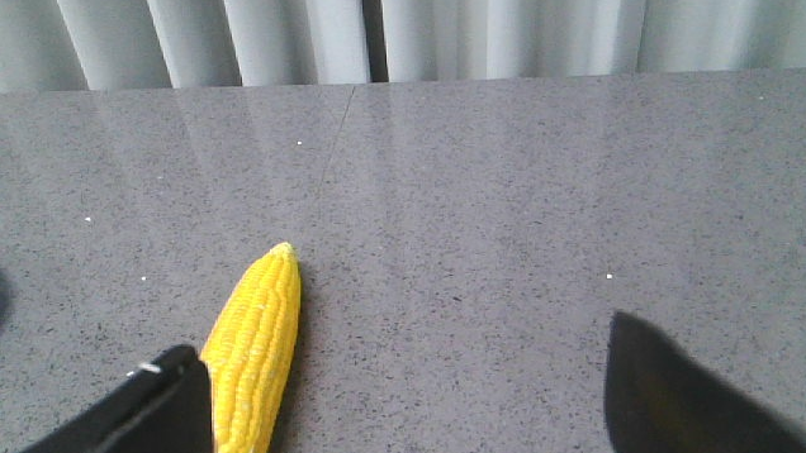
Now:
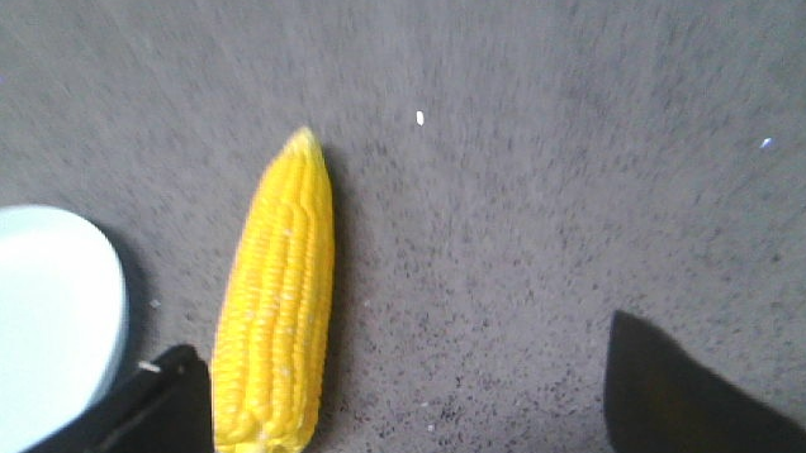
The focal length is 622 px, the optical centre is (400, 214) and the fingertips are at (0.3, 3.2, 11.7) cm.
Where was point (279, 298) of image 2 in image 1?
[248, 353]
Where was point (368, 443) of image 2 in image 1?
out of view
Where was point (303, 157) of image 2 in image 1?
[281, 258]
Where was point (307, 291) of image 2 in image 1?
[271, 353]
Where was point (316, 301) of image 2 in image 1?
[277, 363]
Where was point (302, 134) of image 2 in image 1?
[282, 244]
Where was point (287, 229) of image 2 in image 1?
[261, 304]
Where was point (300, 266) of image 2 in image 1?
[269, 333]
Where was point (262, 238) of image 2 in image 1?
[240, 309]
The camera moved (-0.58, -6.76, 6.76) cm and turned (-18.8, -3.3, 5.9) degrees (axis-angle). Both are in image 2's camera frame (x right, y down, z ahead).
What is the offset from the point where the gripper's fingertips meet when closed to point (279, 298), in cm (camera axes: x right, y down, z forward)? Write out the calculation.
Same point in image 1: (248, 353)
Lens distortion: small
With the camera's turn undone = (248, 353) rotated by (18.8, 3.3, -5.9) degrees = (293, 159)
Disparity in y = 159 - 298 = -139 px
Pixels from centre = 159 - 214 = -55 px
Depth = (focal length * move down - pixels from centre * move ahead) / disparity = (622 * (-6.76) - (-55) * 6.76) / (-139) = (-4204.72 - (-371.8)) / (-139) = -3832.92 / (-139) = 27.6 cm
Right of the camera = (x - centre x) * depth / focal length = (279 - 400) * 27.6 / 622 = -5.4 cm
Down from the camera = (y - centre y) * depth / focal length = (298 - 214) * 27.6 / 622 = 3.7 cm
Offset = (right, down, depth) - fingertips = (-5.4, 3.7, 27.6) - (0.3, 3.2, 11.7) = (-5.7, 0.5, 15.9) cm
Between the fingers? no
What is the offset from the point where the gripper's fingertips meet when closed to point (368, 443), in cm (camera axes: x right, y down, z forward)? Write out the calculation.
Same point in image 1: out of view, so can't triangulate
Depth ≈ 28.1 cm
Right of the camera = (x - centre x) * depth / focal length = (368 - 400) * 28.1 / 622 = -1.4 cm
Down from the camera = (y - centre y) * depth / focal length = (443 - 214) * 28.1 / 622 = 10.3 cm
Offset = (right, down, depth) - fingertips = (-1.4, 10.3, 28.1) - (0.3, 3.2, 11.7) = (-1.7, 7.1, 16.4) cm
Between the fingers? no
